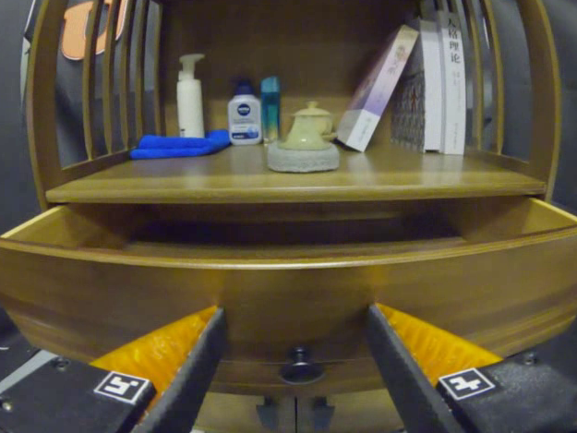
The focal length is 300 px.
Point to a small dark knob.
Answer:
[300,365]

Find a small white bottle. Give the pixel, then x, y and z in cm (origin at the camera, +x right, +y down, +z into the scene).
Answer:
[245, 118], at (-8.0, -20.3, 50.9)

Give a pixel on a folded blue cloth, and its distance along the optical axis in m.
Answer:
[179, 146], 0.425 m

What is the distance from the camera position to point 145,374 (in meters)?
0.082

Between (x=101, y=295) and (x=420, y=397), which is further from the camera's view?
(x=101, y=295)

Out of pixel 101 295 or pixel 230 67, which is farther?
pixel 230 67

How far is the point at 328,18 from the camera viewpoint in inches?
17.93

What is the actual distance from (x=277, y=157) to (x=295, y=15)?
41.4 cm

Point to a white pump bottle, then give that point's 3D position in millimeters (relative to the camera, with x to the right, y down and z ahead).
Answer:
(190, 97), at (-172, -233, 456)

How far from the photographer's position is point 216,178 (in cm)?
27.9

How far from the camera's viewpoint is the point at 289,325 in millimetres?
150

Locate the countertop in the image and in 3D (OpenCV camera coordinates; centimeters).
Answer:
[433,182], at (13.2, -3.4, 24.7)

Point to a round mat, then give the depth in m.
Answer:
[304, 159], 0.289 m

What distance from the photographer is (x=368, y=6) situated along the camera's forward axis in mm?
439

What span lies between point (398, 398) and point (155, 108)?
2.018 ft

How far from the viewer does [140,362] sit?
0.089 m

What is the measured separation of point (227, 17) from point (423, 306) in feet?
2.066

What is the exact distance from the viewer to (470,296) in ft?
0.474

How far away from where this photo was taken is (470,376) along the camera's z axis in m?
0.067

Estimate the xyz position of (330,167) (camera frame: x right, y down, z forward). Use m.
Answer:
(0.043, -0.057, 0.299)

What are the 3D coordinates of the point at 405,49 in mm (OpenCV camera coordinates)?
(177, -284, 351)

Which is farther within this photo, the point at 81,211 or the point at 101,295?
the point at 81,211

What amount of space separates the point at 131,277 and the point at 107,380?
81mm
